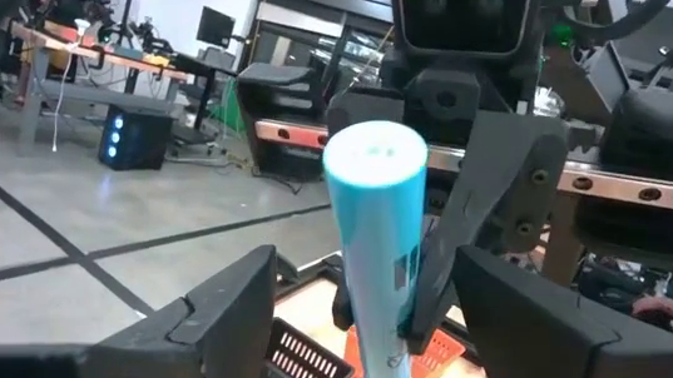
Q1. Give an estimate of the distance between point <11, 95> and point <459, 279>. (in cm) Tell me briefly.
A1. Just about 439.2 centimeters.

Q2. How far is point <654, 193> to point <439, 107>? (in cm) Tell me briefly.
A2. Roughly 7.9 centimeters.

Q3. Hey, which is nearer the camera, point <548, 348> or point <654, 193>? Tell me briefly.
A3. Point <548, 348>, it seems.

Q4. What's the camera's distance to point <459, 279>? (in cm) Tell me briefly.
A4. Around 10.4 centimeters.

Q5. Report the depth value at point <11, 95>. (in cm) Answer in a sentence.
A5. Point <11, 95> sits about 339.7 centimeters away.

